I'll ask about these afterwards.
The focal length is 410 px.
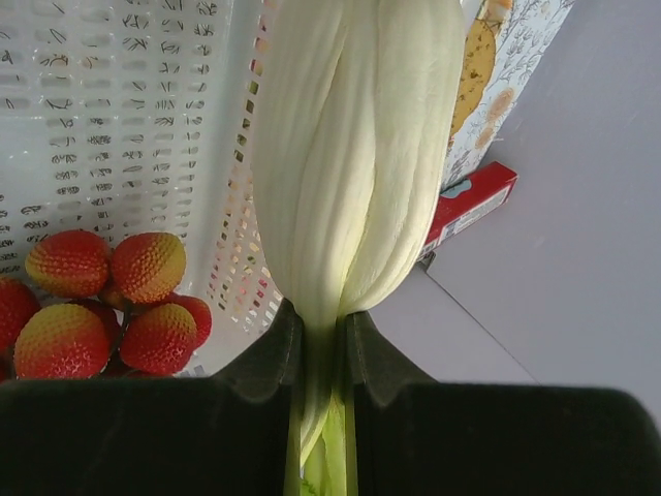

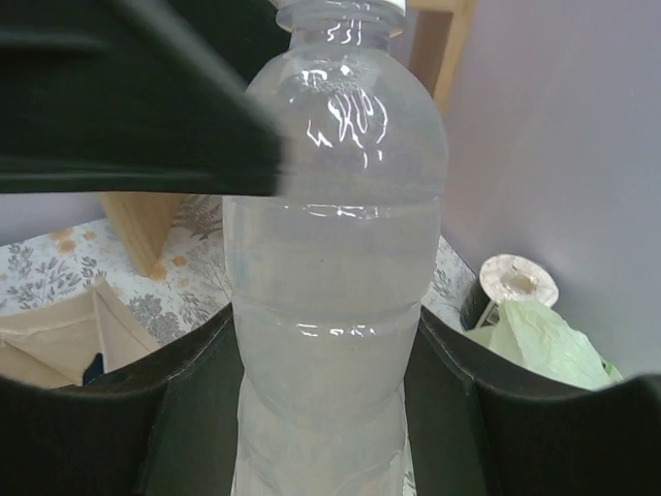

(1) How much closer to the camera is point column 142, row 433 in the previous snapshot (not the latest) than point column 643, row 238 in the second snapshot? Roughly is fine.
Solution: 397 mm
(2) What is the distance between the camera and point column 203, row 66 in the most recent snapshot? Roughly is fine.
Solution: approx. 65 mm
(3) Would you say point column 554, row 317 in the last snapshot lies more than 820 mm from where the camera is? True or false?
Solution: false
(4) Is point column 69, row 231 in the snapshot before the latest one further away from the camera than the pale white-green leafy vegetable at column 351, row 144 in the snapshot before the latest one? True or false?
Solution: true
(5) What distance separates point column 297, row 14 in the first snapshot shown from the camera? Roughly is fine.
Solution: approx. 100 mm
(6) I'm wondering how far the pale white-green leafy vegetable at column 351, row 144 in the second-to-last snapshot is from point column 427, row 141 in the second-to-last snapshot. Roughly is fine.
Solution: approx. 22 mm
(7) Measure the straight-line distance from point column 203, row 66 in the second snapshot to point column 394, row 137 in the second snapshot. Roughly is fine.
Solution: approx. 40 mm
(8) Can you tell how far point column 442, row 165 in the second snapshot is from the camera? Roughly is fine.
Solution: approx. 99 mm
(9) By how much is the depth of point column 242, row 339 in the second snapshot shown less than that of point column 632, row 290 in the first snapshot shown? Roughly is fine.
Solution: 336 mm
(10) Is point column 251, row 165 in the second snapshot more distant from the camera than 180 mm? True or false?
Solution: false
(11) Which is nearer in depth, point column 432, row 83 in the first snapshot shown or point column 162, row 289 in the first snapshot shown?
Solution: point column 432, row 83 in the first snapshot shown
